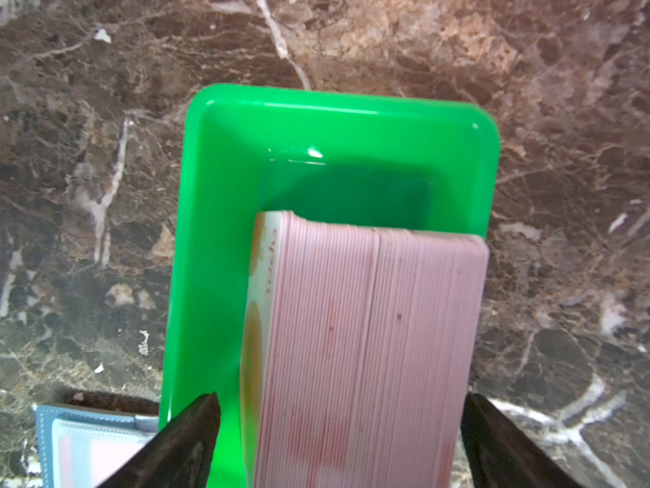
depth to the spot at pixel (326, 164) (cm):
12.1
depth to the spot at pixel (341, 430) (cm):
7.8
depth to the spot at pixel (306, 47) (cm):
12.7
